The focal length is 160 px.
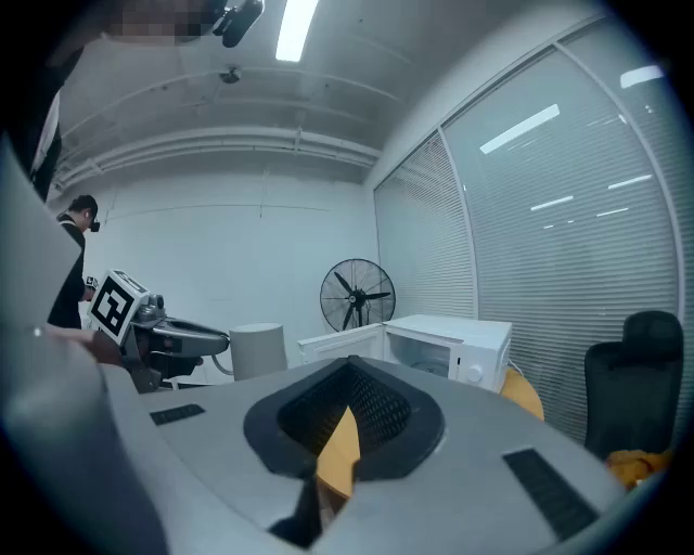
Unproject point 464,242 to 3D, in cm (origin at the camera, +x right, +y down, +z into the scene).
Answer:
(75.5, -22.4, 92.5)

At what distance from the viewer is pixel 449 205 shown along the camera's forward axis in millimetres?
1009

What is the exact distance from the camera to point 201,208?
57.27 inches

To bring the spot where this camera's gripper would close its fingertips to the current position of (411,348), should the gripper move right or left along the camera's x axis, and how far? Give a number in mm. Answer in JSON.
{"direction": "right", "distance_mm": 327}

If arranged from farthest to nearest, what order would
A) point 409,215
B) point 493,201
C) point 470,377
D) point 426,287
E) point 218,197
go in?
point 218,197 → point 409,215 → point 426,287 → point 493,201 → point 470,377

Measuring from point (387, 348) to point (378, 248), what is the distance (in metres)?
1.395

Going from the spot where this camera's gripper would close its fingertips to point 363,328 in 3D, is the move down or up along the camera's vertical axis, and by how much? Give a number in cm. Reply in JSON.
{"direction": "down", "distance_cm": 14.2}

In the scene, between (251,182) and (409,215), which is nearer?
(409,215)

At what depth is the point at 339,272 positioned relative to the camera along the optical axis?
1.628 m

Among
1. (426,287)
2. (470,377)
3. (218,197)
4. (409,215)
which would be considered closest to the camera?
(470,377)

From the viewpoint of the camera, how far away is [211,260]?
1475mm

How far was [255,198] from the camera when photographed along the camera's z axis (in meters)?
1.685

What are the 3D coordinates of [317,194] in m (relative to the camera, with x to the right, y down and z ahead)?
(-0.394, -1.047, 1.943)

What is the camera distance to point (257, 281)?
1.626m

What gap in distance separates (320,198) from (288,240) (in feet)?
2.218

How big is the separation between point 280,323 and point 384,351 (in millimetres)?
1344

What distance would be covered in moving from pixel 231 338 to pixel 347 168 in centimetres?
256.3

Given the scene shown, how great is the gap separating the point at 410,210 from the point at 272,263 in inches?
58.82

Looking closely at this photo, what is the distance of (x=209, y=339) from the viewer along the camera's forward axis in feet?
0.573

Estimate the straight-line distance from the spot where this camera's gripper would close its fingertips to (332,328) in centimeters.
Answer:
180.9

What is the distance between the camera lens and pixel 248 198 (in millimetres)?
1658

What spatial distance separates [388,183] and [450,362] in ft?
5.911

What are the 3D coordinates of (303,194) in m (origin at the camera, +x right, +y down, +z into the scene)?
(-0.561, -1.025, 1.885)

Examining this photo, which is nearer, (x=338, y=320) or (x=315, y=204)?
(x=338, y=320)

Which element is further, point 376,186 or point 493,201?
point 376,186

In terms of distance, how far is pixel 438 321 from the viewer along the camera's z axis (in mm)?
622

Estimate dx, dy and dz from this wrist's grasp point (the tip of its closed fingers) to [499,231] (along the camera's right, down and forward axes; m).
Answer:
(0.849, -0.306, 0.600)
